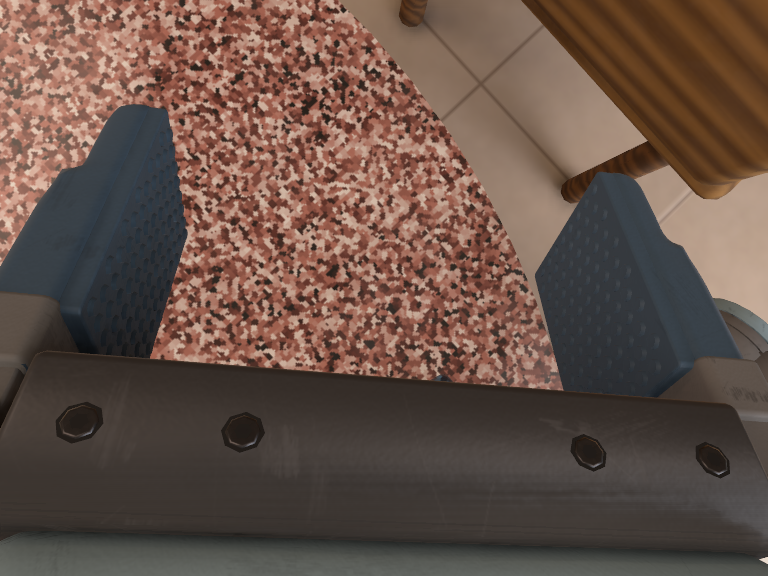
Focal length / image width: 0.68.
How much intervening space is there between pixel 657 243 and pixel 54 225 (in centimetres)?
11.0

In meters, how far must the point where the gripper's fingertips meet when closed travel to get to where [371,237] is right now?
0.277

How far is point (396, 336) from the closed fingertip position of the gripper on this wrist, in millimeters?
283

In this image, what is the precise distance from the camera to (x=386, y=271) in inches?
16.00

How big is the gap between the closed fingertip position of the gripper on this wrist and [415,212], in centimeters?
28.2

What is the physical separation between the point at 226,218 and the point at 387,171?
12.7 centimetres

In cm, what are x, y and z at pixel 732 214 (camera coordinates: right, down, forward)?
(79.1, -16.7, 120.5)

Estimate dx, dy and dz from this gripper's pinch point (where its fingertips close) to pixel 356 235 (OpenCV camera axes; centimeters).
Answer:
(-2.0, -2.0, 27.5)

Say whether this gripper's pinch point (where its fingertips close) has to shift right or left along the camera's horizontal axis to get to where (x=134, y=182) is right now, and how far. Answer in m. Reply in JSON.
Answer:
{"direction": "left", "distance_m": 0.043}

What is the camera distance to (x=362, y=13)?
1.150m

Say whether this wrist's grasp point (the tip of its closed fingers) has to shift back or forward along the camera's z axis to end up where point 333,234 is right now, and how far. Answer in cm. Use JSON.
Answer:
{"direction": "forward", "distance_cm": 27.4}

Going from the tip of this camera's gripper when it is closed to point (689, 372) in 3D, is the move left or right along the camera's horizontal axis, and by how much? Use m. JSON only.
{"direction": "right", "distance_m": 0.053}

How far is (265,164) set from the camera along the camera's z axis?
40.1 cm

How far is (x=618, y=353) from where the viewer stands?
106 millimetres

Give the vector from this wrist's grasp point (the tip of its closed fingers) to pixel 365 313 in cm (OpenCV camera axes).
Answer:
(-1.3, 4.0, 27.5)

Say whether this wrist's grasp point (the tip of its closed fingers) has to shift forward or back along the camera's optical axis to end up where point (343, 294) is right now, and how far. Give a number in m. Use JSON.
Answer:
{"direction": "forward", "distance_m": 0.274}

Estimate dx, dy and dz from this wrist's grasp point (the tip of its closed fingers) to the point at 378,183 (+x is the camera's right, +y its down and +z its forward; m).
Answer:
(-0.003, -0.060, 0.277)

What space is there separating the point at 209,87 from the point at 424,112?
163 mm

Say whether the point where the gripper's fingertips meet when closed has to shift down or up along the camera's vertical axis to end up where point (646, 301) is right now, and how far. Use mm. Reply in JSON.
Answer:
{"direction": "down", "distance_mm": 23}

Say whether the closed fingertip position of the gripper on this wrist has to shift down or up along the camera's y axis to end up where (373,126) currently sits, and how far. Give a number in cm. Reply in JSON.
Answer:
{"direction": "up", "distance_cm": 10.3}
